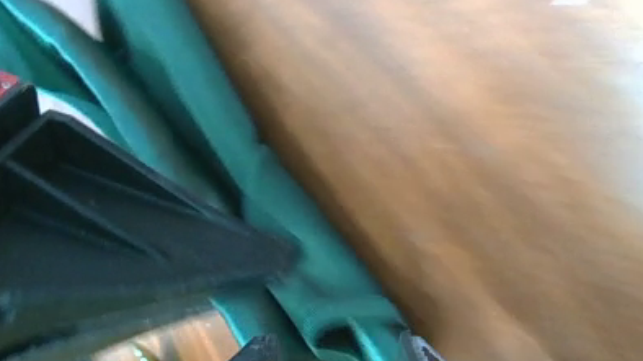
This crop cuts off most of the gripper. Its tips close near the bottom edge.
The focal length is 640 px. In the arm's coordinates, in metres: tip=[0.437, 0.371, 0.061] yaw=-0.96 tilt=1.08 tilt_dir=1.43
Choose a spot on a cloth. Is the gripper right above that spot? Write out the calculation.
Cloth: at (150, 82)
Going straight down, the gripper lands at: (465, 313)
Offset right in the picture: about -0.141 m
Offset up in the picture: about 0.066 m
Picture right, in the arm's axes = (cos(yaw), sin(yaw)) = (cos(-0.96), sin(-0.96)) = (0.574, -0.819)
Picture up, in the arm's axes = (-sin(yaw), cos(yaw)) = (0.819, 0.574)
Move = offset right * picture right + offset up * picture up = -0.141 * (0.574, -0.819) + 0.066 * (0.819, 0.574) = (-0.027, 0.153) m
New position = tip + move = (0.437, 0.371) + (-0.027, 0.153) = (0.410, 0.524) m
Distance to move = sqrt((-0.027)^2 + 0.153^2) = 0.155 m
Lined up (within 0.02 m)? 0.155 >= 0.02, so no
